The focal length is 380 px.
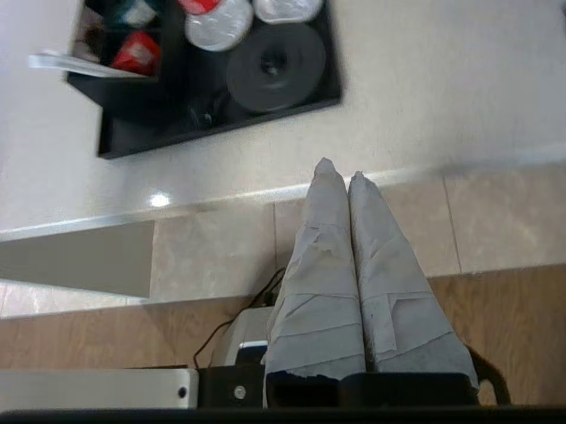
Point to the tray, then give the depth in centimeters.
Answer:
[217, 126], 49.4 centimeters

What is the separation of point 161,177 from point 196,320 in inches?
39.73

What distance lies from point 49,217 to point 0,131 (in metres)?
0.202

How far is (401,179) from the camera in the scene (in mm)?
414

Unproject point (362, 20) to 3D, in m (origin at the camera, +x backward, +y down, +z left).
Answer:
(-0.483, -0.251, -0.104)

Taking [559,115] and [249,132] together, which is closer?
[559,115]

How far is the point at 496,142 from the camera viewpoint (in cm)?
38.6

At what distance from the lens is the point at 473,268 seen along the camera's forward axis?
115.5cm

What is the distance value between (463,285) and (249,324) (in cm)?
67.9

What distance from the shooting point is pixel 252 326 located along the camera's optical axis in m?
1.065

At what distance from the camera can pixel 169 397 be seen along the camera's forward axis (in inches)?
16.17

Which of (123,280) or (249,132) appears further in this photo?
(123,280)

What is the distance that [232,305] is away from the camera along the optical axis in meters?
1.373

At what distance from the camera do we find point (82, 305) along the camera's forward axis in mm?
1578

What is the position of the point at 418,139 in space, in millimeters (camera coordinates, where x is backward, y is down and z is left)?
(-415, -82, -154)

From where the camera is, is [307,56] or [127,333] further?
[127,333]

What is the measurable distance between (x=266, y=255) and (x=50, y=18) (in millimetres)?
920

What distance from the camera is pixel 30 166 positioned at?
0.587m
